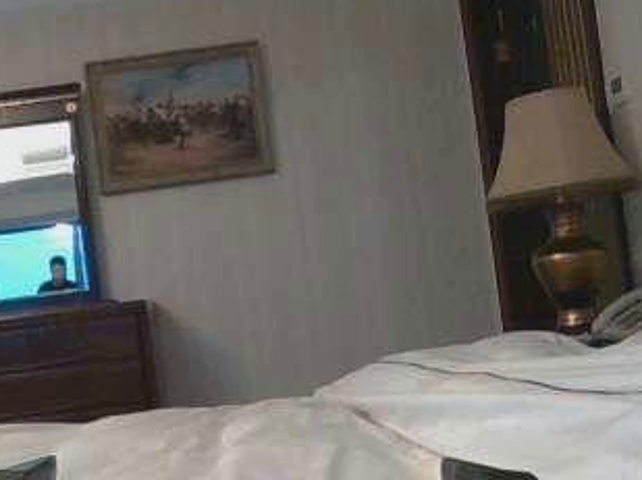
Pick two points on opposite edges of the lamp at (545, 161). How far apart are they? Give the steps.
Real size ≈ 56.9 cm
Edges: (511, 100), (606, 269)
Size in pixels = √((606 - 511)² + (269 - 100)²) = 194 px
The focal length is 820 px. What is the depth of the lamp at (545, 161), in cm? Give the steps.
Distance from the camera = focal length · real size / size in pixels = 820 · 56.9 / 194 = 240.5 cm
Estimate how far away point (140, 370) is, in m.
3.176
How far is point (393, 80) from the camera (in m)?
3.706
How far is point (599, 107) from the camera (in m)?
2.537
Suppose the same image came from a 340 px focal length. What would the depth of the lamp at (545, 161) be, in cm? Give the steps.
Distance from the camera = focal length · real size / size in pixels = 340 · 56.9 / 194 = 99.7 cm
